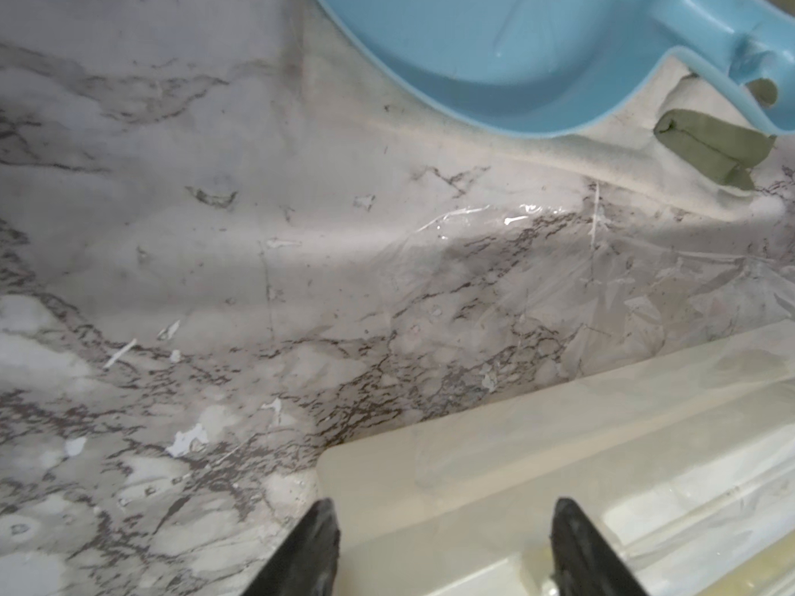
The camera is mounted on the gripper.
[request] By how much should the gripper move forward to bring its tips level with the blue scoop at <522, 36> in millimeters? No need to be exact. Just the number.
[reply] 109
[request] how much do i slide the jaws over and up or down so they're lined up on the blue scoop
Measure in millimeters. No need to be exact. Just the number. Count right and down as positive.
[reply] 32, -105
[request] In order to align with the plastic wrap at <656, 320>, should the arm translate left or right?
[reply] right
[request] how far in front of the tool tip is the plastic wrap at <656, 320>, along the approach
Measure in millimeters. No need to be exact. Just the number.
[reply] 133
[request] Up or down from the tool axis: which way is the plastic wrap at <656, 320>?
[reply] down
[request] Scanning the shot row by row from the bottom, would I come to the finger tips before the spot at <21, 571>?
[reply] no
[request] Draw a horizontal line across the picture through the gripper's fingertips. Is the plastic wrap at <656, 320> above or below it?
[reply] above
